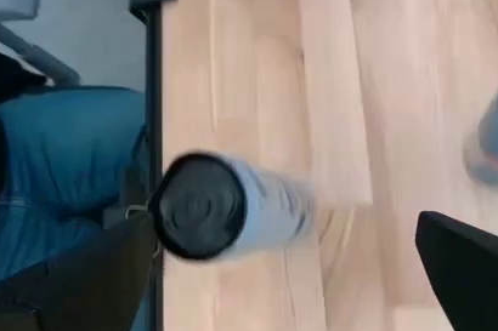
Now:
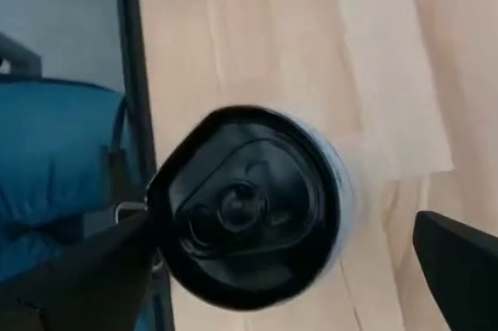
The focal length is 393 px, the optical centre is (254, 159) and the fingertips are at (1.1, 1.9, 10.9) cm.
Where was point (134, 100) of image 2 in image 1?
[150, 128]
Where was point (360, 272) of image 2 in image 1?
[297, 270]
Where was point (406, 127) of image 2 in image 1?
[342, 169]
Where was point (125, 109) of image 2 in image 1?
[144, 135]
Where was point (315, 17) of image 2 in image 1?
[287, 79]
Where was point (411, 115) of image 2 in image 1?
[346, 161]
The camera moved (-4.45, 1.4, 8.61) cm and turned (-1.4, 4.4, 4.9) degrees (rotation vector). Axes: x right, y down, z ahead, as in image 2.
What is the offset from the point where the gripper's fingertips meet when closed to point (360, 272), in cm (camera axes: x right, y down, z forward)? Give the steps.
Same point in image 1: (297, 270)
Lens distortion: small
Without the rotation = (297, 270) rotated by (1.4, -4.4, -4.9) degrees = (275, 256)
Disparity in x = 275 - 360 = -85 px
Pixels from centre = 275 - 254 = 21 px
Depth = (focal length × move right - pixels from centre × move ahead) / disparity = (393 × (-4.45) - 21 × 8.61) / (-85) = (-1748.85 - 180.81) / (-85) = -1929.66 / (-85) = 22.7 cm
Right of the camera = (x - centre x) × depth / focal length = (360 - 254) × 22.7 / 393 = 6.1 cm
Down from the camera = (y - centre y) × depth / focal length = (272 - 159) × 22.7 / 393 = 6.5 cm
From the fingertips = (right, down, depth) - fingertips = (6.1, 6.5, 22.7) - (1.1, 1.9, 10.9) = (5.0, 4.6, 11.8) cm
Would the fingertips close on that exact spot? no
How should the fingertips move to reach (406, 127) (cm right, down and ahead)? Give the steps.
Same point in image 1: (342, 169)
Lens distortion: small
Without the rotation = (342, 169) rotated by (1.4, -4.4, -4.9) degrees = (311, 153)
Disparity in x = 311 - 406 = -95 px
Pixels from centre = 311 - 254 = 57 px
Depth = (focal length × move right - pixels from centre × move ahead) / disparity = (393 × (-4.45) - 57 × 8.61) / (-95) = (-1748.85 - 490.77) / (-95) = -2239.62 / (-95) = 23.6 cm
Right of the camera = (x - centre x) × depth / focal length = (406 - 254) × 23.6 / 393 = 9.1 cm
Down from the camera = (y - centre y) × depth / focal length = (127 - 159) × 23.6 / 393 = -1.9 cm
From the fingertips = (right, down, depth) - fingertips = (9.1, -1.9, 23.6) - (1.1, 1.9, 10.9) = (8.0, -3.8, 12.7) cm
Would the fingertips close on that exact spot? no
